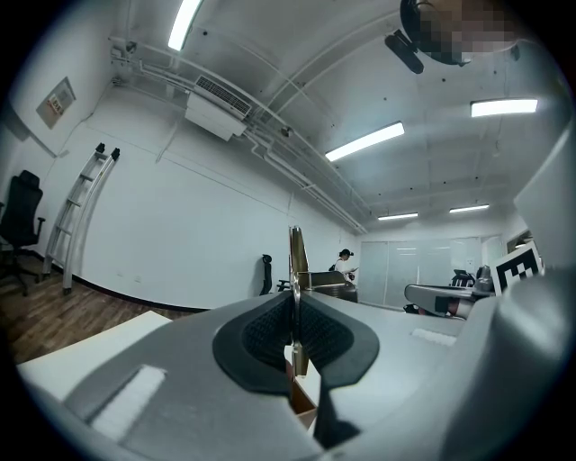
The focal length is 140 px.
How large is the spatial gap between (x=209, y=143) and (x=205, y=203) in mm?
3576

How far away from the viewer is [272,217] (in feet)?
28.331

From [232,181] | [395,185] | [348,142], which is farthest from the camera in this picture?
[395,185]

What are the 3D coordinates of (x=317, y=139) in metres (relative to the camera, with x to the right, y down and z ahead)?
(1.636, -6.104, 7.973)

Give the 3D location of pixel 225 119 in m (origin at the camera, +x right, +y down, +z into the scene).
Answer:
(-3.156, -5.236, 4.936)

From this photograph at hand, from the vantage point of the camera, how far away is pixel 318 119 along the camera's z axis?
6.516 metres

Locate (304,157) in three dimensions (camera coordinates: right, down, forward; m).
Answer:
(0.802, -4.929, 8.418)

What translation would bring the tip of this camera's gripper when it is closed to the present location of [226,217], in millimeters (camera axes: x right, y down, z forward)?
(-3503, -745, 6601)

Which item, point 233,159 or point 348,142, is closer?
point 348,142

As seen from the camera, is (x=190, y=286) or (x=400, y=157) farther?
(x=400, y=157)

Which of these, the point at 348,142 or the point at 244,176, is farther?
the point at 244,176

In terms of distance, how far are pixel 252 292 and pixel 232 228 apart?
3800mm

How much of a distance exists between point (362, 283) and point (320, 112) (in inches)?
658.11

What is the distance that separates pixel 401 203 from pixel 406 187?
3.039m

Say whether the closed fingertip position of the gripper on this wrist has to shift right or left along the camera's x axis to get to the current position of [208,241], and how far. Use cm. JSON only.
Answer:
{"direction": "left", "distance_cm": 414.2}

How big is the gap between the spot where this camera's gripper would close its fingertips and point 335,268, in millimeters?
8886

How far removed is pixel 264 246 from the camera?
805.4 cm

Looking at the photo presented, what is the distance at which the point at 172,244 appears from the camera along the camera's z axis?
193.57 inches

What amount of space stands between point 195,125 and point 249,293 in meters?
10.153

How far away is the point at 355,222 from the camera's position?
1337.8 centimetres

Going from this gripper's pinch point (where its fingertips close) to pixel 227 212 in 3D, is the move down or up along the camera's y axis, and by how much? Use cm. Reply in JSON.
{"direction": "up", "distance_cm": 103.9}

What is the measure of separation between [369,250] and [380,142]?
39.484 feet

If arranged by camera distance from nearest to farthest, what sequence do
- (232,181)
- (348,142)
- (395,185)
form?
1. (348,142)
2. (232,181)
3. (395,185)

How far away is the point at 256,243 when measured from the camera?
773.3cm

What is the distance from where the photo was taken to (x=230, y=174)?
6.994m

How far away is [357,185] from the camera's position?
12.006m

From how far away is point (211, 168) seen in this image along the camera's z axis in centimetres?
628.8
